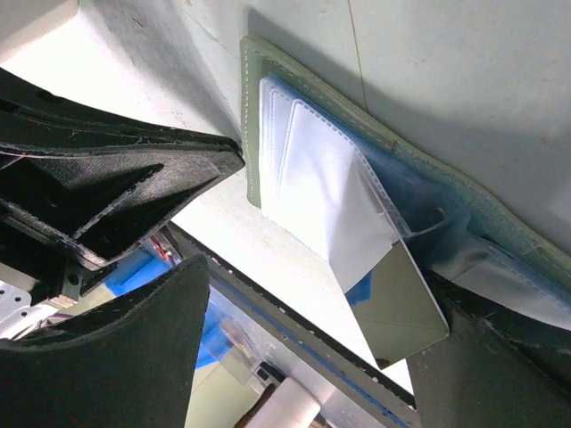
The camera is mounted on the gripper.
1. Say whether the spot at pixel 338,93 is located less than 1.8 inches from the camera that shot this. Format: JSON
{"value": false}
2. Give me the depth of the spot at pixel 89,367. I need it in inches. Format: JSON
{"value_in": 2.6}
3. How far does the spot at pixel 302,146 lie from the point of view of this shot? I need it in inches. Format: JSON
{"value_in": 5.0}
